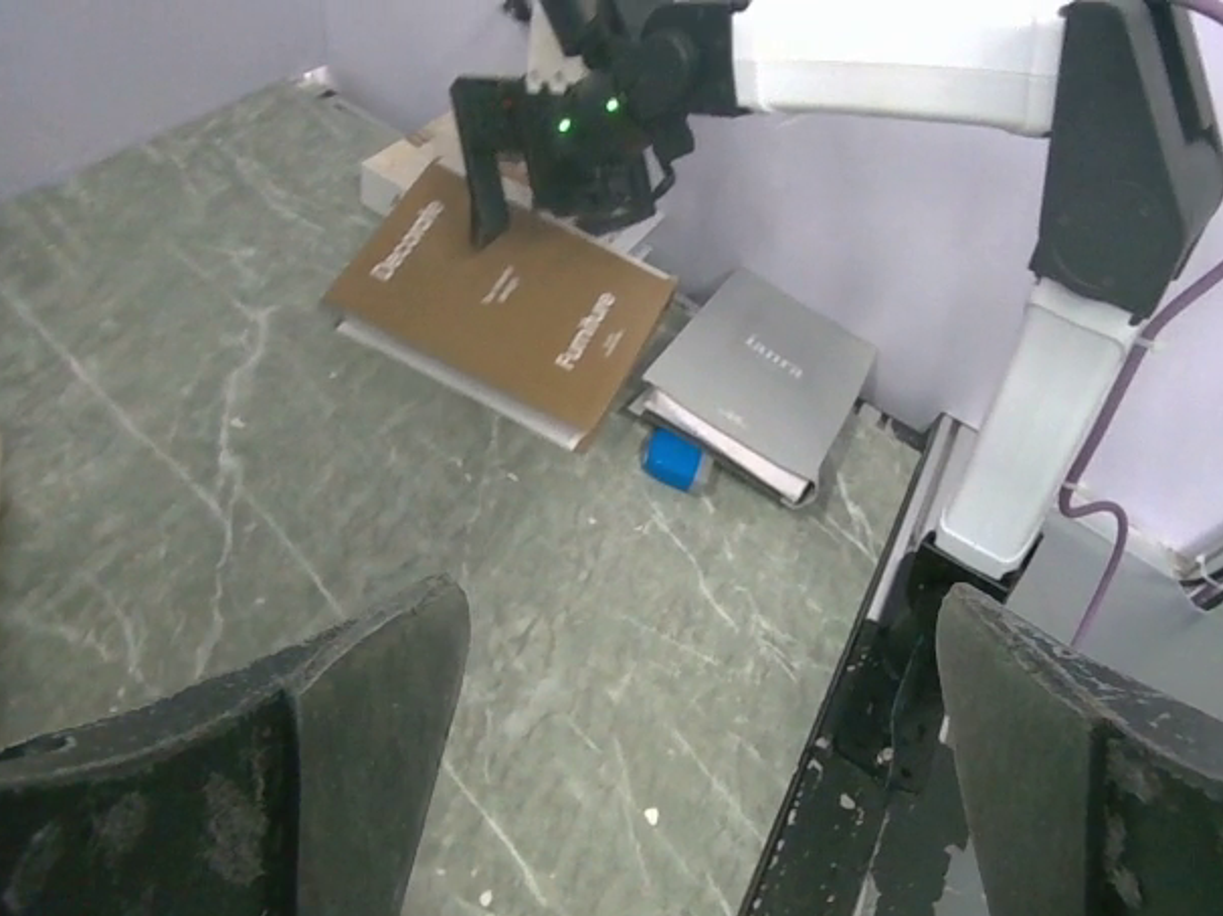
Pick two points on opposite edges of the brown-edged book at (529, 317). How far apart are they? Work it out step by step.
Actual size: about 22.3 cm
Endpoints: (372, 236), (631, 369)
Apparent size = sqrt((631 - 372)^2 + (369 - 236)^2) = 291 px
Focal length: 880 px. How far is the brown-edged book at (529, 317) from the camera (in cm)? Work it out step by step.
Distance from the camera = focal length * actual size / apparent size = 880 * 22.3 / 291 = 67.4 cm
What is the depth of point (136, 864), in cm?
6.6
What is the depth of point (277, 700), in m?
0.089
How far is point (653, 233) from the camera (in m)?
0.851
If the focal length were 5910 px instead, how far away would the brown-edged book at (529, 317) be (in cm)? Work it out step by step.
Distance from the camera = focal length * actual size / apparent size = 5910 * 22.3 / 291 = 452.9 cm
